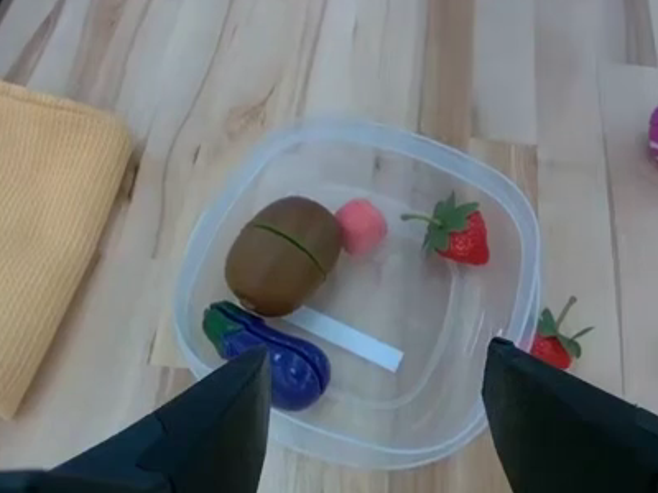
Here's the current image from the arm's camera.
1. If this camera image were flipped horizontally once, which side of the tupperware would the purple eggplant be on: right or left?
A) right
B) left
A
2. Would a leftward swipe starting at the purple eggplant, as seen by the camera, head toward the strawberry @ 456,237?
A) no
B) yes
A
